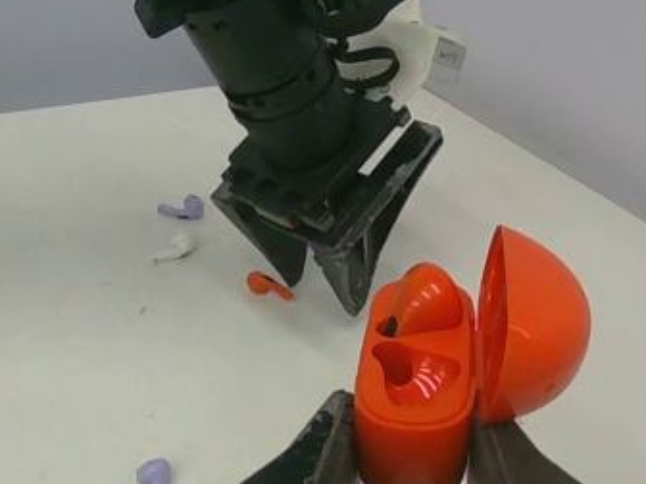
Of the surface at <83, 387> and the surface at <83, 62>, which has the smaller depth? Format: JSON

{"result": "surface at <83, 387>"}

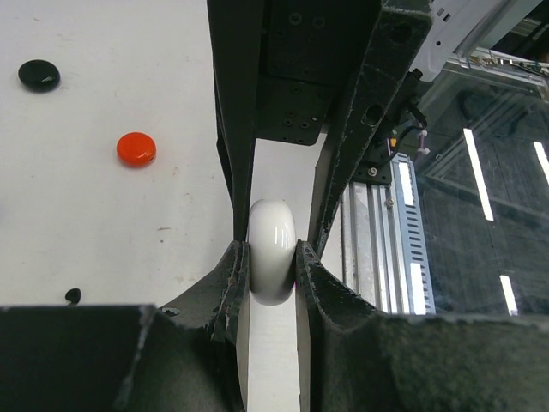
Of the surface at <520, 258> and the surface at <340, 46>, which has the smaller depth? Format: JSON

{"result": "surface at <340, 46>"}

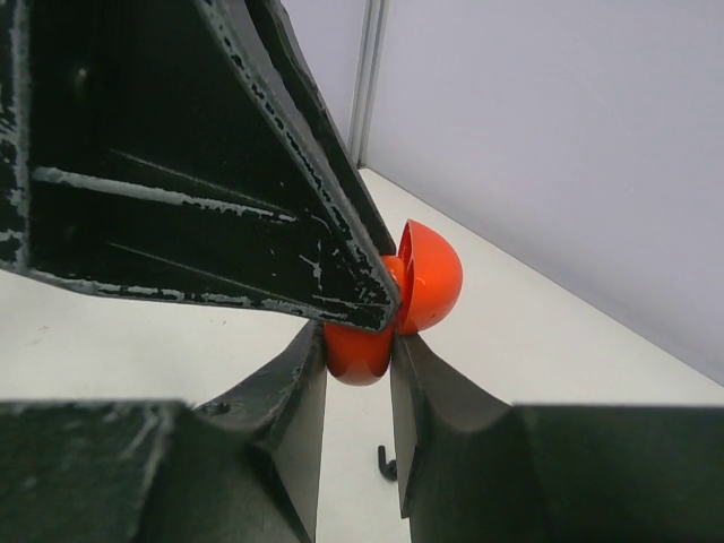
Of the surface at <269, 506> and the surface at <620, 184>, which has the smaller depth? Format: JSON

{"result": "surface at <269, 506>"}

